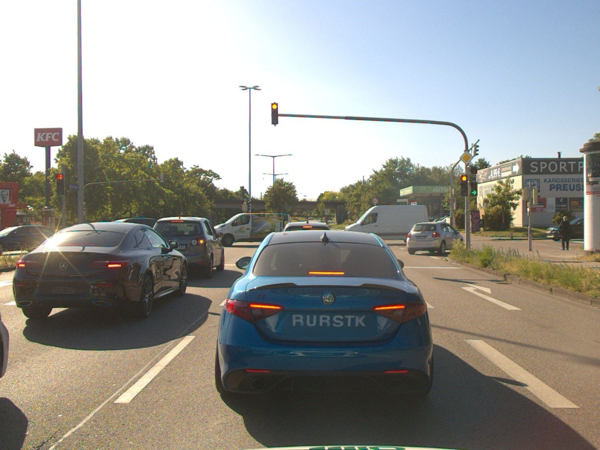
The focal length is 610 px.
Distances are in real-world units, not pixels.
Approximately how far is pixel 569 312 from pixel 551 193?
47.9 meters

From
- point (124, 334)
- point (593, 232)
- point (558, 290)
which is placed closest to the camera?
point (124, 334)

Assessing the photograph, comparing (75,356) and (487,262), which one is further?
(487,262)

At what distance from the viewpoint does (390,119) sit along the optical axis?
2459cm

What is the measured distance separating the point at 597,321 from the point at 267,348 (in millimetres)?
7164

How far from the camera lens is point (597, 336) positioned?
8.31m

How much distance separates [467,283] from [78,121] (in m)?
18.0

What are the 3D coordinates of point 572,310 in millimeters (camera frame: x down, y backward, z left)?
(1481, -10859, -4964)

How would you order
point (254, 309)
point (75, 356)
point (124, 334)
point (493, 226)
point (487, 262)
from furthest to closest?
1. point (493, 226)
2. point (487, 262)
3. point (124, 334)
4. point (75, 356)
5. point (254, 309)

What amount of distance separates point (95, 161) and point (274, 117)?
52.4 meters

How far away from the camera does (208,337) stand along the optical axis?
810 cm

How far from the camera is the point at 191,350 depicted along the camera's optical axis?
7.24 meters

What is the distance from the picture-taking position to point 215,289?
1355 cm

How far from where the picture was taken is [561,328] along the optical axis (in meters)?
8.90

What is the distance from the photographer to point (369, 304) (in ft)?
15.0

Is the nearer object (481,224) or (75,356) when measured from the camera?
(75,356)

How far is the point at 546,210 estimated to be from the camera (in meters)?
54.8

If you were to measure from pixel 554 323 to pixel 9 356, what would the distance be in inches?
301

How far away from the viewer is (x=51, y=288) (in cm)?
861

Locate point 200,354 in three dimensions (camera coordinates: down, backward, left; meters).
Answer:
(1.43, -7.08, 1.15)

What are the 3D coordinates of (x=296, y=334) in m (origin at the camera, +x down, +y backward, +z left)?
(0.79, -4.59, 0.03)

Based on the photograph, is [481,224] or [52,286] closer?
[52,286]

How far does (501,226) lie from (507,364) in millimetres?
49923
